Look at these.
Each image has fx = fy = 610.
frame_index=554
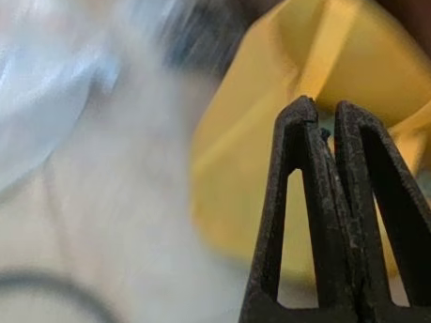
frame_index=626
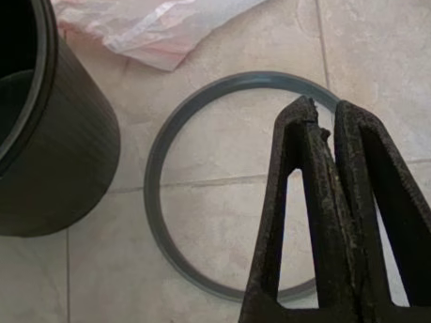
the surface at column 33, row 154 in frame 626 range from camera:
457 millimetres.
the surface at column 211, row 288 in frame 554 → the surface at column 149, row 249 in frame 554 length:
89 millimetres.
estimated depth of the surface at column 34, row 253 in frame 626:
690 millimetres.
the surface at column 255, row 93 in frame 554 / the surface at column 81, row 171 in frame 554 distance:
282 millimetres.
